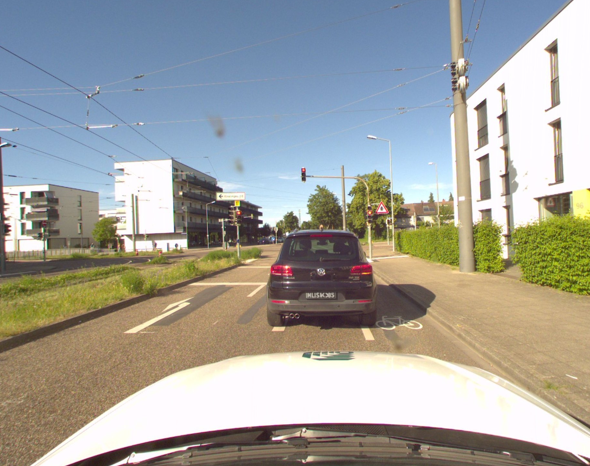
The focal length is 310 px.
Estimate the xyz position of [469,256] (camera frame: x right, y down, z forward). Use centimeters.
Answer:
(595, 78, 1013)

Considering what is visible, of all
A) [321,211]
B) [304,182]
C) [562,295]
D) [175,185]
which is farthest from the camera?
[321,211]

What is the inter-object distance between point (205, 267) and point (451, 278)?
32.1 ft

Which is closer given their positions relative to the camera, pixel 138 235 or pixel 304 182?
pixel 304 182

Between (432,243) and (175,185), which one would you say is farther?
(175,185)

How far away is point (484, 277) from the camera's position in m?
8.68

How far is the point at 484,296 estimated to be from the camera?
6366 mm

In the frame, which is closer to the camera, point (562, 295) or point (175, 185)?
point (562, 295)

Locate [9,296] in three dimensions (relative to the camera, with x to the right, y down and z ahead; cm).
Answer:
(-854, 188, 1033)

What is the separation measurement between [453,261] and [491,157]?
22.0 ft

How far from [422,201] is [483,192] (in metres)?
61.9

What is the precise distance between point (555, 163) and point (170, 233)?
59877mm

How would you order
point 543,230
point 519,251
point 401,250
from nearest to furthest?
point 543,230 < point 519,251 < point 401,250

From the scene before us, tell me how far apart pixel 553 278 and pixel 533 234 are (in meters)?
1.11

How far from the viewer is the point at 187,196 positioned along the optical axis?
2396 inches

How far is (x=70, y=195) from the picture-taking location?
68698 mm

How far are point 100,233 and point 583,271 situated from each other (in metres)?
70.3

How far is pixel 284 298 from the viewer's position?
486 centimetres

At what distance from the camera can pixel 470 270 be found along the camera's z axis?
1010 cm

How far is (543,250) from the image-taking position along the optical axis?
6.89 m

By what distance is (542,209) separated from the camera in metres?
12.0

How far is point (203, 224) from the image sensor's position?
7136 cm

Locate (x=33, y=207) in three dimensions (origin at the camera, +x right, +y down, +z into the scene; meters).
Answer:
(-48.82, -4.77, 63.97)
